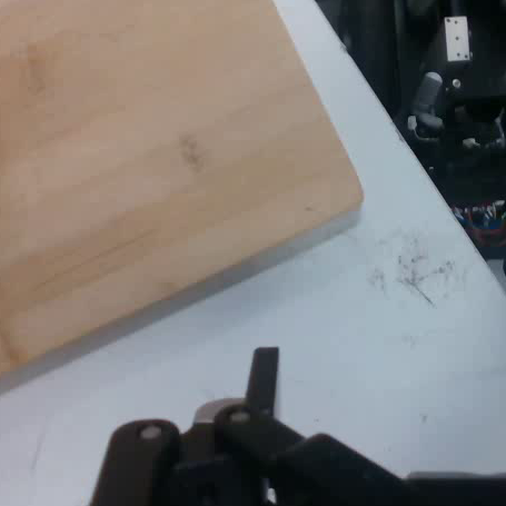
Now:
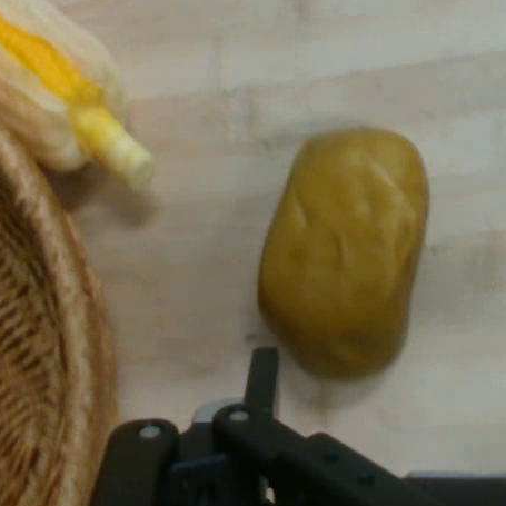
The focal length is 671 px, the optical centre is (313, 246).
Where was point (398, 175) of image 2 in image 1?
out of view
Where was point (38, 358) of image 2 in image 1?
out of view
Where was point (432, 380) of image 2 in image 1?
[21, 184]
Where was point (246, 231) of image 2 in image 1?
out of view
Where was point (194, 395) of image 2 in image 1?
out of view
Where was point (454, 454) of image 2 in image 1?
[55, 230]
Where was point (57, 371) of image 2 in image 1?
out of view
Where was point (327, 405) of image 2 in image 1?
out of view
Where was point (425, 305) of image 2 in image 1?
out of view
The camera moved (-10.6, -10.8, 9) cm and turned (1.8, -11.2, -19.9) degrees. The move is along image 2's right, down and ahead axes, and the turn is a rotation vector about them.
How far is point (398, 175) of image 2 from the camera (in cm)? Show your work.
In image 1: out of view, so can't triangulate
Estimated depth ≈ 23.6 cm
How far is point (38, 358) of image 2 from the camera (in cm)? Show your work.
In image 1: out of view, so can't triangulate
Estimated depth ≈ 27.9 cm
